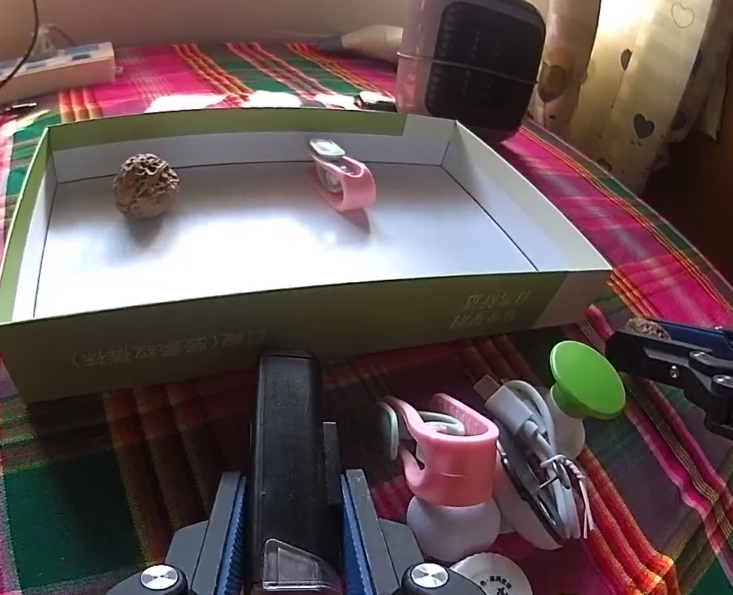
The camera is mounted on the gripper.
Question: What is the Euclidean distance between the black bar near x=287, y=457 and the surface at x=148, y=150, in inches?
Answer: 7.4

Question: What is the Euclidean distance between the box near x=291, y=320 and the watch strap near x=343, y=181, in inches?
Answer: 4.2

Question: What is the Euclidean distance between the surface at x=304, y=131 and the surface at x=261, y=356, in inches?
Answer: 6.4

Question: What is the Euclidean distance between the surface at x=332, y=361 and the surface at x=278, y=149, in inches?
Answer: 5.5

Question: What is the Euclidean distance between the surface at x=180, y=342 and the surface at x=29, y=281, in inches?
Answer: 2.8

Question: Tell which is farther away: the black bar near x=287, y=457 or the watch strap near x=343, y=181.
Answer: watch strap

